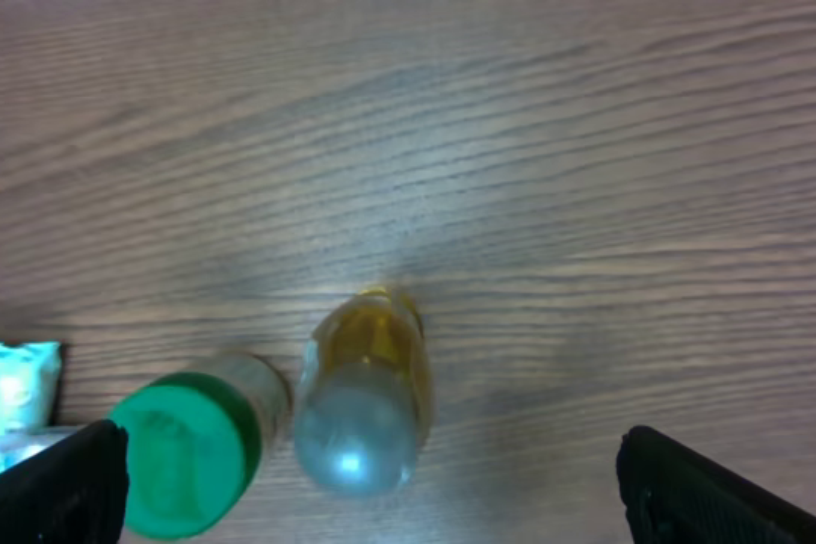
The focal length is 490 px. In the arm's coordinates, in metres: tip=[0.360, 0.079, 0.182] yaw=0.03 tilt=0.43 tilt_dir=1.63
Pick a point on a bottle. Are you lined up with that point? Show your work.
Bottle: at (363, 422)
Where the gripper would land: (388, 408)
Gap right in the picture ≈ -0.006 m
Gap up in the picture ≈ -0.003 m
Picture right, in the arm's axes = (cos(yaw), sin(yaw)) = (cos(0.03), sin(0.03)) = (1.000, 0.030)
Picture up, in the arm's axes = (-sin(yaw), cos(yaw)) = (-0.030, 1.000)
Move = gap right × picture right + gap up × picture up = -0.006 × (1.000, 0.030) + (-0.003) × (-0.030, 1.000) = (-0.006, -0.003) m
Target = tip + move = (0.360, 0.079) + (-0.006, -0.003) = (0.354, 0.076) m
Distance to move = √((-0.006)² + (-0.003)²) = 0.007 m
Lined up (within 0.02 m)? 0.007 < 0.02, so yes
